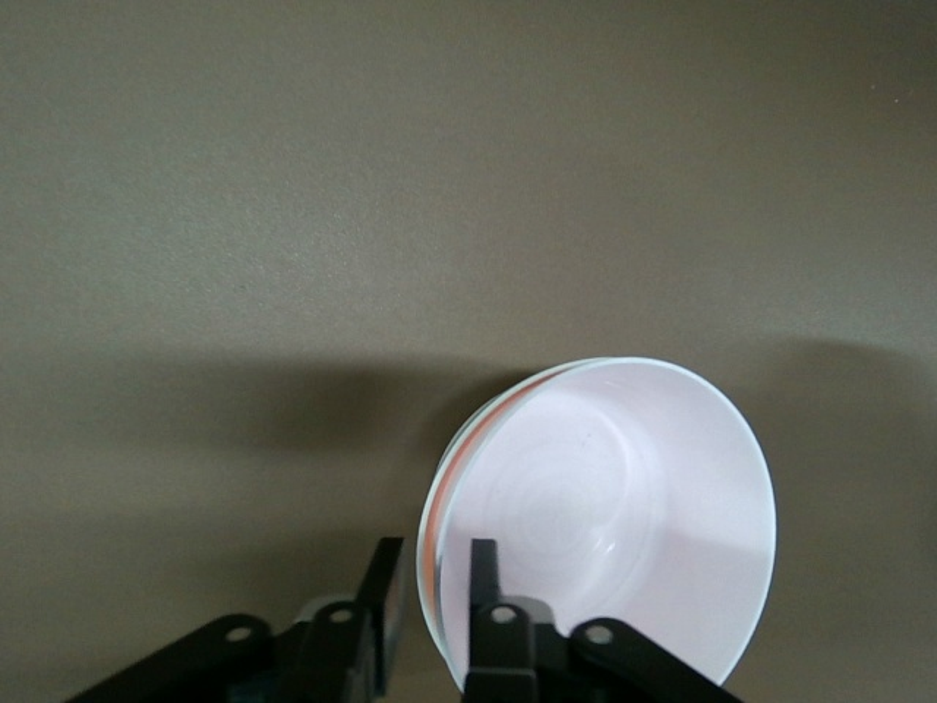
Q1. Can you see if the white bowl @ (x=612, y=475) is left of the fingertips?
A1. No.

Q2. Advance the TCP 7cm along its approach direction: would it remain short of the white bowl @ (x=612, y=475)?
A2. No.

